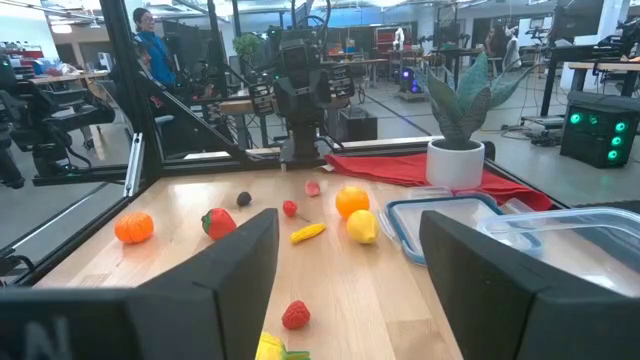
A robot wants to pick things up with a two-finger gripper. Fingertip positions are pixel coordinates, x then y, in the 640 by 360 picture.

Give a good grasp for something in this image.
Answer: [[283, 310], [309, 332]]

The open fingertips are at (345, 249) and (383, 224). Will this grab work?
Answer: Yes

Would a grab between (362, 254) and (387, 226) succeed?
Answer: Yes

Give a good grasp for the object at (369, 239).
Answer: [[336, 241], [389, 231]]

